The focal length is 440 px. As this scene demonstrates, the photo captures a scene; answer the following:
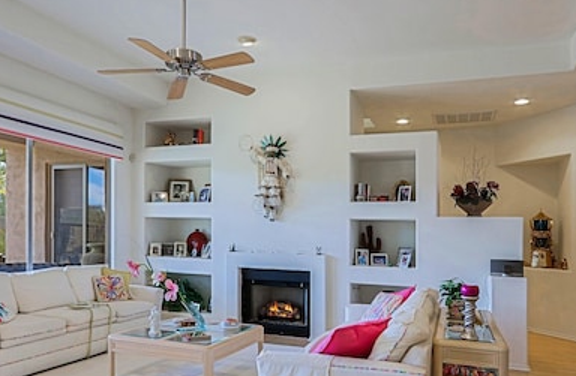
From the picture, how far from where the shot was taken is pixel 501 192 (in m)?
7.19

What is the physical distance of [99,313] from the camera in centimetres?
484

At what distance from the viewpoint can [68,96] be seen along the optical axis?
5.88 meters

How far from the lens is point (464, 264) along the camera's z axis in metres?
5.05

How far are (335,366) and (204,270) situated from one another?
4133 mm

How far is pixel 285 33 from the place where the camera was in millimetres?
4878

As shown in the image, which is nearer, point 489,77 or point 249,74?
point 489,77

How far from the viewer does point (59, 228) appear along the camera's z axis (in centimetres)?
622

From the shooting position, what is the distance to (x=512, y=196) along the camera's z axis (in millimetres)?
7052

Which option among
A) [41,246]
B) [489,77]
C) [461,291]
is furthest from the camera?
[41,246]

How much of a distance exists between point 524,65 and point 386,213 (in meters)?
2.23

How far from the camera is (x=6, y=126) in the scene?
5.03 metres

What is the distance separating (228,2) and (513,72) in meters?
3.14

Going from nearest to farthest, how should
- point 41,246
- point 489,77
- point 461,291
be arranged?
point 461,291
point 489,77
point 41,246

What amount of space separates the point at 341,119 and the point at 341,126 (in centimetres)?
10

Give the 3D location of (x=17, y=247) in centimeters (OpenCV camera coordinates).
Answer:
(-333, 76, 560)

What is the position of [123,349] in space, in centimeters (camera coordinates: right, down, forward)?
(-142, 142, 382)

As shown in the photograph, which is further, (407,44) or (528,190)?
(528,190)

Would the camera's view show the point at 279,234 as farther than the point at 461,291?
Yes

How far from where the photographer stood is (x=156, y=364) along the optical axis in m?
4.35

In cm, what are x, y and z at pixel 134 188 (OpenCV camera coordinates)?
(-231, 3, 687)

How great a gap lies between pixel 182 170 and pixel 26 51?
278 centimetres

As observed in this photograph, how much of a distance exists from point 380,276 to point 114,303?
10.5ft
